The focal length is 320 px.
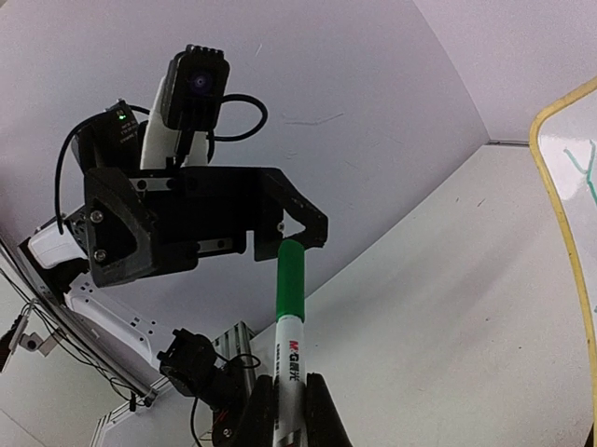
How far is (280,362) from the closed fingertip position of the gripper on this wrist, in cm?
0.9

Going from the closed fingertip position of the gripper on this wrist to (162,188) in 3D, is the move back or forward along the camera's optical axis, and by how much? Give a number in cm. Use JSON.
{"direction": "forward", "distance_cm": 10.5}

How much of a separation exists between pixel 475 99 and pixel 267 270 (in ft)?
2.099

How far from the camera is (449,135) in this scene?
679 mm

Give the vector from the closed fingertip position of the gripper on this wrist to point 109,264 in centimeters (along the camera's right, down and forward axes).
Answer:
(-10.4, -2.8, 6.6)

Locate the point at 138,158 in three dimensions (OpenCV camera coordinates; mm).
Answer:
(-126, -54, 242)

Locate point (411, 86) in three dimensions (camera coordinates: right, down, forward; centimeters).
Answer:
(26.8, -30.7, 63.6)

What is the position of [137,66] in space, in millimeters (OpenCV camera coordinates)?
(-296, -304, 521)

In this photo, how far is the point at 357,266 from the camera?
62.9 cm

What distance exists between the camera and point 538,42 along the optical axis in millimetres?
389

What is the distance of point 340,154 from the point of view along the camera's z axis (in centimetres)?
63.6

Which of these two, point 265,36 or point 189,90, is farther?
point 265,36

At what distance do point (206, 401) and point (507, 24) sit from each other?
0.858 m

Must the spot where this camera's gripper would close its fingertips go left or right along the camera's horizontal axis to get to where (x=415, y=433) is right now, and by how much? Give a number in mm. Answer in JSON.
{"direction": "right", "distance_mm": 131}

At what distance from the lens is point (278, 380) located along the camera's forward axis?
0.090 metres

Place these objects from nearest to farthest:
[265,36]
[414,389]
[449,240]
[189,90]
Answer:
[189,90]
[414,389]
[449,240]
[265,36]

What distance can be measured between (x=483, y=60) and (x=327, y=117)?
37.7cm

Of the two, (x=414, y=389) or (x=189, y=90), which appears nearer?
(x=189, y=90)

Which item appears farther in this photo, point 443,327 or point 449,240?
point 449,240

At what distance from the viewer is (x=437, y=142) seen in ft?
2.218

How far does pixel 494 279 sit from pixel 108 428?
94.6 cm

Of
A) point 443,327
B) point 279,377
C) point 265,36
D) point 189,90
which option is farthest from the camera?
point 265,36

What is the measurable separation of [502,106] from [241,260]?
0.673 meters

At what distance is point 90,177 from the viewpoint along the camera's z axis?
155 mm

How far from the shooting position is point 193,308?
642 millimetres

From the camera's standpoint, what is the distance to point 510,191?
480mm

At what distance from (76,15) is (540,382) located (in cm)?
93.3
